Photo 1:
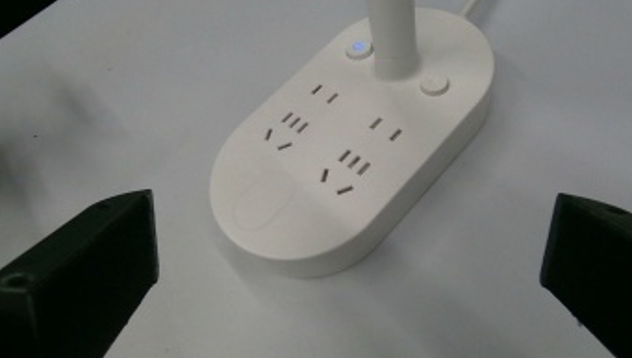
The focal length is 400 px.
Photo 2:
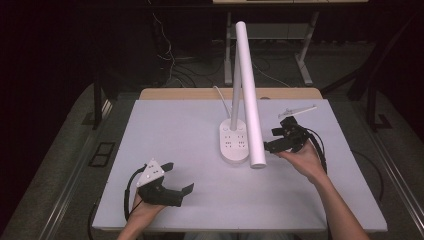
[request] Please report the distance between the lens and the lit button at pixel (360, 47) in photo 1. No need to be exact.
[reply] 24 cm
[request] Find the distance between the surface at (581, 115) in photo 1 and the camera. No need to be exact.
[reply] 22 cm
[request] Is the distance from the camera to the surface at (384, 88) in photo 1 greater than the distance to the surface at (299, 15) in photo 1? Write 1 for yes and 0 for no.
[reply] 0
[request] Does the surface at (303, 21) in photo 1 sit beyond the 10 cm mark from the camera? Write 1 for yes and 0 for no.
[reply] 1
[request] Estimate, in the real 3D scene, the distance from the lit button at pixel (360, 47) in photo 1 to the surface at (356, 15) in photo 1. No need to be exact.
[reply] 8 cm
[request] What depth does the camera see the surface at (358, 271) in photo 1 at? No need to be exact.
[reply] 20 cm
